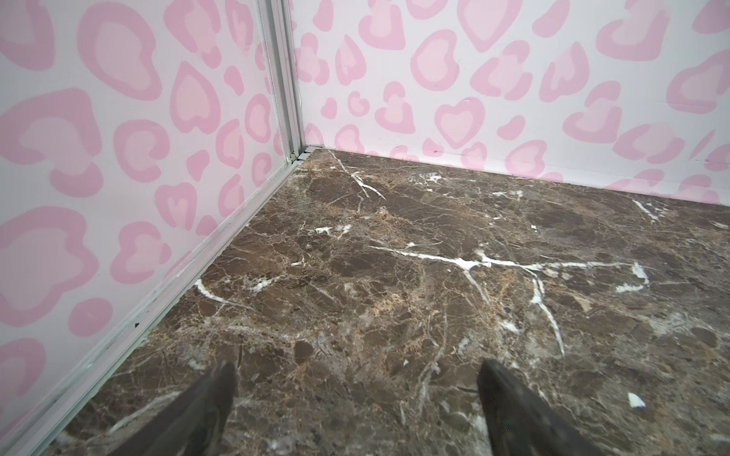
Q1. Between the point at (262, 417) and the point at (324, 256), which is nearer the lens?
A1. the point at (262, 417)

Q2. The point at (165, 36) — depth? Report lengths in centimeters.
A2. about 26.1 centimetres

Q3. How far from the camera would you say the point at (629, 98) is? Report lengths in centimeters.
A3. about 33.1 centimetres

Q4. Is the point at (117, 287) more in the foreground than the point at (382, 182)? Yes or no?
A4. yes

